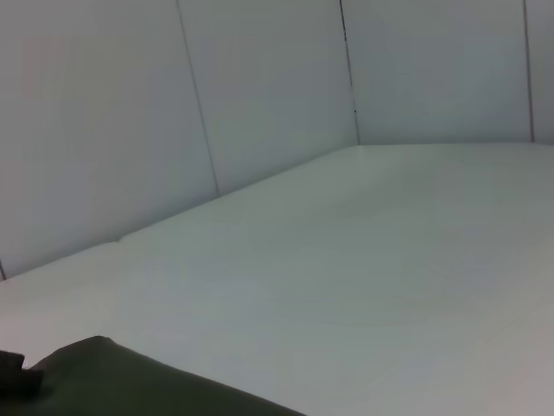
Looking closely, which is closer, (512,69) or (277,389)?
(277,389)

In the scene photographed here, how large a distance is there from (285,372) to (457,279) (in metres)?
0.203

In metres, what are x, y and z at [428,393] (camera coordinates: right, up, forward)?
(0.100, -0.123, 0.398)

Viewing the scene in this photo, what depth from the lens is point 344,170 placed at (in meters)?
1.097

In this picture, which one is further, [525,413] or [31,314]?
[31,314]

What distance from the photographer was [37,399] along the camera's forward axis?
0.482 m

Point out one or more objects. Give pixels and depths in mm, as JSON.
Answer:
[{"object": "pale panelled wall", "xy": [255, 70], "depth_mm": 1111}]

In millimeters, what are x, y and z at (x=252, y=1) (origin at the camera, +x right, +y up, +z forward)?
(-44, 371, 1085)

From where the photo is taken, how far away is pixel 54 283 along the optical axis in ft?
2.538

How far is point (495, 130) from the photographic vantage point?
1.066 m

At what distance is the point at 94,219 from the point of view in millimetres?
927

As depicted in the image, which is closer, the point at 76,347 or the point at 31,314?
the point at 76,347

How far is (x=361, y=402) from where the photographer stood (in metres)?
0.401

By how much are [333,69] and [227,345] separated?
84.8 centimetres

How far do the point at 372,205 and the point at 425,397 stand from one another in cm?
48.0

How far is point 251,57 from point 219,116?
0.128m

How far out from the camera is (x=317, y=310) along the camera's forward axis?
1.806ft

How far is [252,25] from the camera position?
1.092m
